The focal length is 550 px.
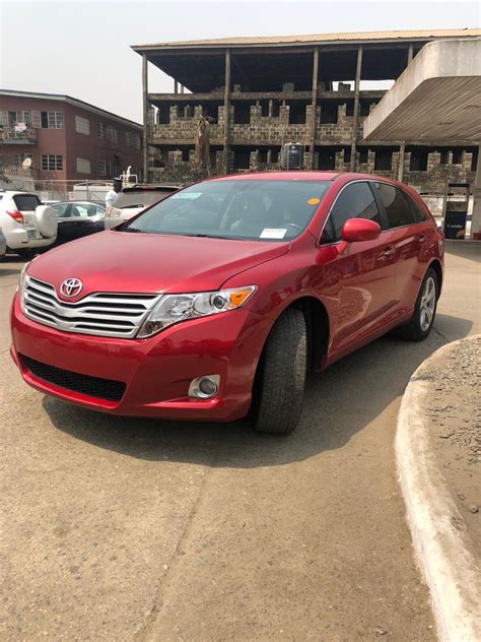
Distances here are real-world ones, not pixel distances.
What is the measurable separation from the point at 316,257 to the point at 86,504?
6.48ft

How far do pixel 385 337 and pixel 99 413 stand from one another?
334 centimetres

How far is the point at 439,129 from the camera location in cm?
1694

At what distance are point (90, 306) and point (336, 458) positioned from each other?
1631 mm

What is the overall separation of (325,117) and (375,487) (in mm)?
40864

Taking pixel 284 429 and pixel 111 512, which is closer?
pixel 111 512

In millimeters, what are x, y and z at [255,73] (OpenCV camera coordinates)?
(1126, -18904, 41938)

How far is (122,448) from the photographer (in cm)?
315

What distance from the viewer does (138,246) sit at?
3459 millimetres

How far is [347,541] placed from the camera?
240 centimetres

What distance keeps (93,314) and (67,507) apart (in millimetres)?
976

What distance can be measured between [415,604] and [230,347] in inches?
55.3

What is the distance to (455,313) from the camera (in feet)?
23.6

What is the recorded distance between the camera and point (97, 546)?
7.64ft

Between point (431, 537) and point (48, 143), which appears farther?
point (48, 143)

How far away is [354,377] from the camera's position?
4570mm

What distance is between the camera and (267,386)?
3.11 metres

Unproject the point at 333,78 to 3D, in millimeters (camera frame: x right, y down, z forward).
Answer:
(7331, -19109, 43281)

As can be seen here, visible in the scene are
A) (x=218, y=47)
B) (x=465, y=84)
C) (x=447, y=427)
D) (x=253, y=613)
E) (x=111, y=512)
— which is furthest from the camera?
(x=218, y=47)

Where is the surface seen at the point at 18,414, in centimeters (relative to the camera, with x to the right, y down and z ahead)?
(-146, 62, 361)

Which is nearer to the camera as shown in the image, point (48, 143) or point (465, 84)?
point (465, 84)

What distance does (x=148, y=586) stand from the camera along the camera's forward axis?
2.10m

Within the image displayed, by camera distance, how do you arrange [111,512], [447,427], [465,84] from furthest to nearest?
[465,84] → [447,427] → [111,512]
